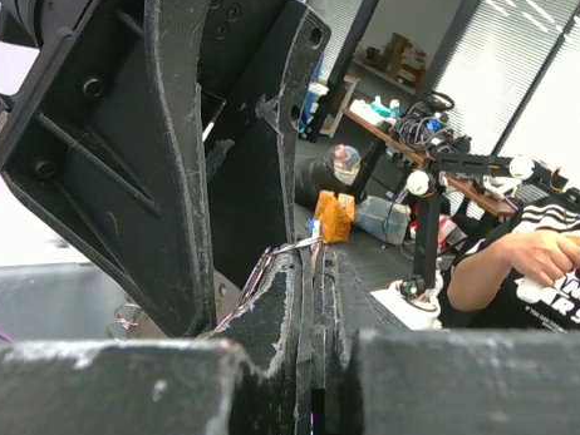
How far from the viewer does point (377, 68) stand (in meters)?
4.533

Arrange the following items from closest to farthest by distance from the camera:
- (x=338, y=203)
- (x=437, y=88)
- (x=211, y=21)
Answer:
1. (x=211, y=21)
2. (x=338, y=203)
3. (x=437, y=88)

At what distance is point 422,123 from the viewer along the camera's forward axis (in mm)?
2935

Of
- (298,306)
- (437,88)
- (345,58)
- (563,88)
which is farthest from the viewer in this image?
(345,58)

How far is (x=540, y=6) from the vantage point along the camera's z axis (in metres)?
3.677

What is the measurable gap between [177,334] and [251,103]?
9.3 centimetres

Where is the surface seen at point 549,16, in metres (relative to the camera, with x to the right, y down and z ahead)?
(2.034, -1.577, 3.641)

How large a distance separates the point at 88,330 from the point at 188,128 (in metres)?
0.642

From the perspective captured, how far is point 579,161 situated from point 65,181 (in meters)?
4.080

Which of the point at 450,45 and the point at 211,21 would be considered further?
the point at 450,45

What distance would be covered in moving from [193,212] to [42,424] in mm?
107

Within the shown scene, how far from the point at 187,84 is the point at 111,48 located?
0.028 meters

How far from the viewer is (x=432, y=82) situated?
4194 mm

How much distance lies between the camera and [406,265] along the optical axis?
335.4 cm

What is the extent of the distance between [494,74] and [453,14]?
65.4 centimetres

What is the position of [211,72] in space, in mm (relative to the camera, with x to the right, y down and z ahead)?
(-29, -54, 184)

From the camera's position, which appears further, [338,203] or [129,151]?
[338,203]

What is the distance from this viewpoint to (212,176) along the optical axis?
0.195 metres

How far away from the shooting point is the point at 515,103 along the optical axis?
381.1 cm

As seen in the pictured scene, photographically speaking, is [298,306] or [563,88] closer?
[298,306]

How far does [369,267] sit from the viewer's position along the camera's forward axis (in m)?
3.089

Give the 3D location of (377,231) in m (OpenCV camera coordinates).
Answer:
(0.637, 0.099, 3.562)

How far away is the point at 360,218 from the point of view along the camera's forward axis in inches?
138.58
